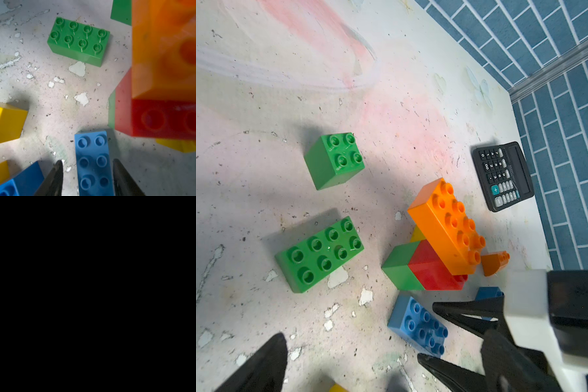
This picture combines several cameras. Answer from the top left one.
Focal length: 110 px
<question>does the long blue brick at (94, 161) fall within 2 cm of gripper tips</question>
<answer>Yep</answer>
